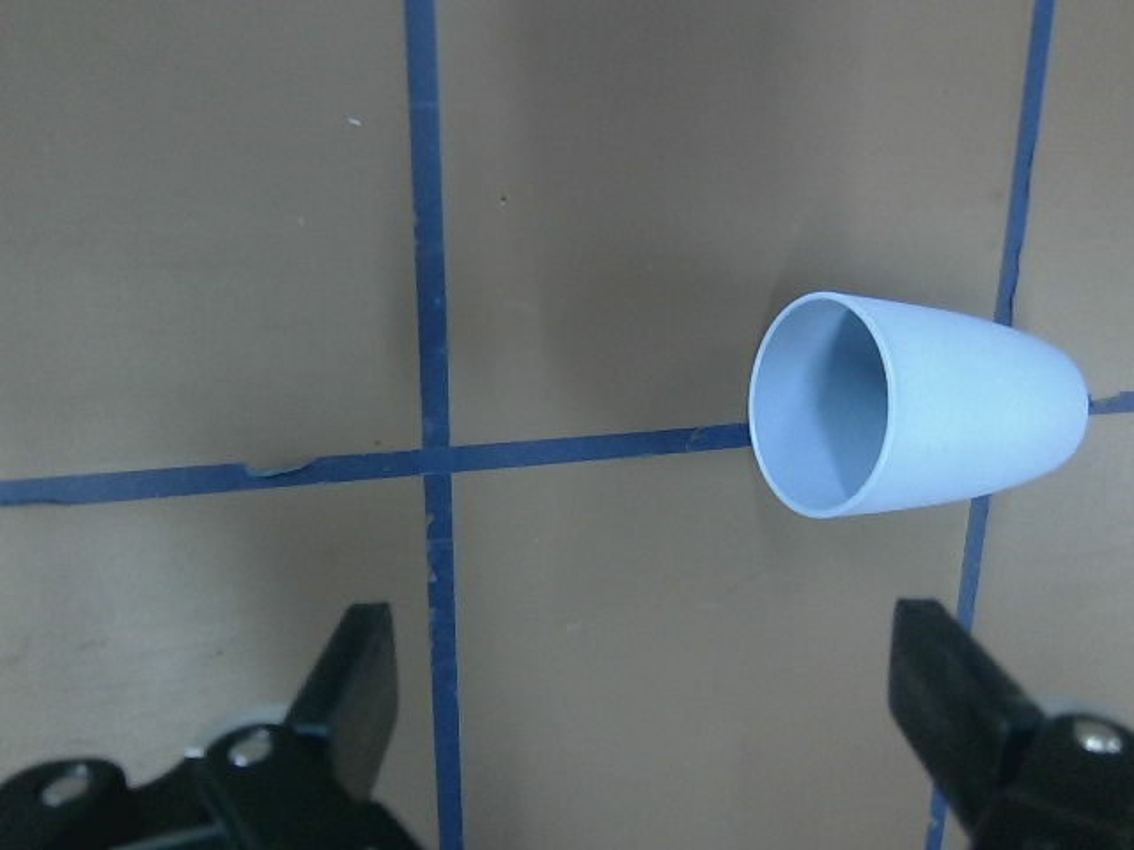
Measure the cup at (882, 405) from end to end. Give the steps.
Physical size ≈ 12.1 cm
Opposite edges: (748, 405), (1087, 405)
Size in pixels = 1087 − 748 = 339 px
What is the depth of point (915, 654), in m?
0.133
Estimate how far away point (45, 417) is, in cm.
26.0
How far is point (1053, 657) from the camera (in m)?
0.406
